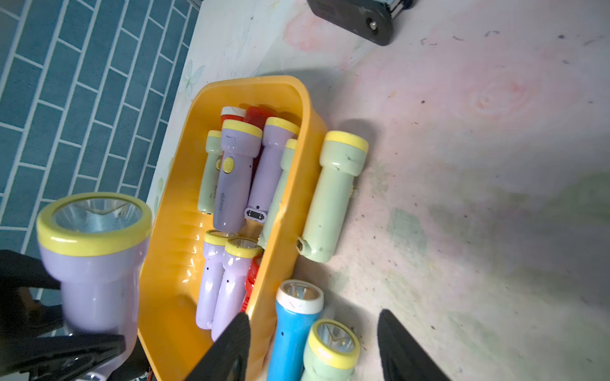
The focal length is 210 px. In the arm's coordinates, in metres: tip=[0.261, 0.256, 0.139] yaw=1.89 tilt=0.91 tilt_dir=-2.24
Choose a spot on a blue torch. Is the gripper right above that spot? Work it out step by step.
Blue torch: at (292, 329)
Spot straight below the gripper: (389, 289)
Offset right in the image ≈ -0.079 m
Offset up in the image ≈ -0.035 m
Image right, in the arm's axes = (cos(yaw), sin(yaw)) = (cos(1.89), sin(1.89)) = (-0.314, 0.949)
Image up, in the arm's axes = (-sin(yaw), cos(yaw)) = (-0.949, -0.314)
Move = offset right × image right + offset up × image up = -0.079 × (-0.314, 0.949) + (-0.035) × (-0.949, -0.314) = (0.058, -0.064) m
Target = tip + move = (0.261, 0.256) + (0.058, -0.064) = (0.319, 0.192) m
Length of the move = √(0.058² + (-0.064)²) = 0.086 m
Lined up (within 0.02 m)? 0.086 ≥ 0.02, so no
